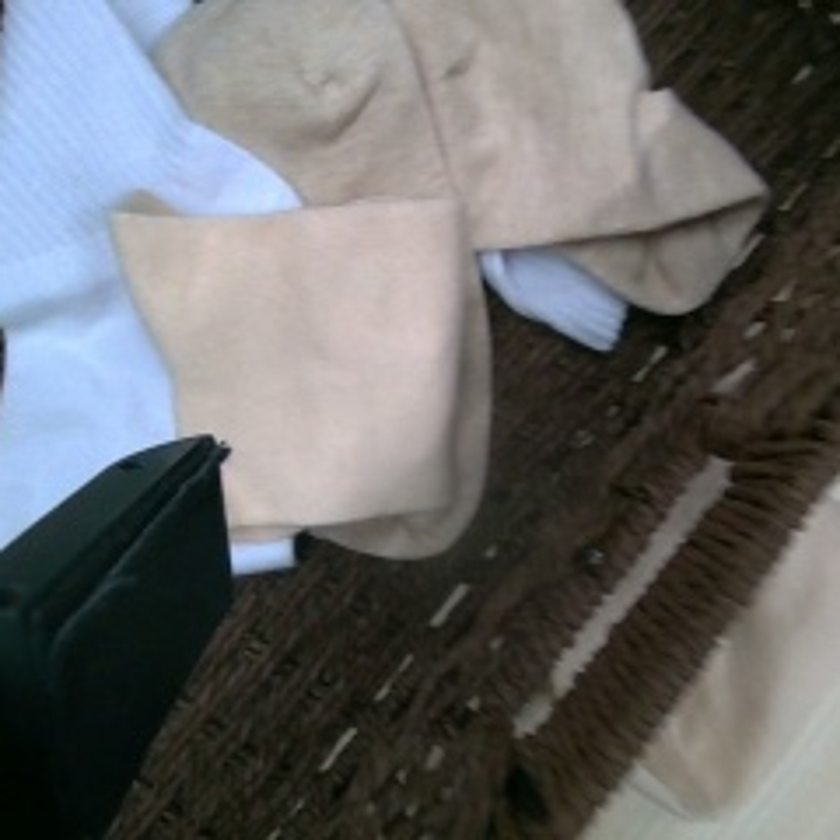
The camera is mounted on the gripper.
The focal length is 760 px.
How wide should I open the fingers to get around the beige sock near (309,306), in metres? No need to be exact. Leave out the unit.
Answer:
0.09
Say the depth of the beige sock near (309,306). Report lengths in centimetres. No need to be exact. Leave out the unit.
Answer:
19
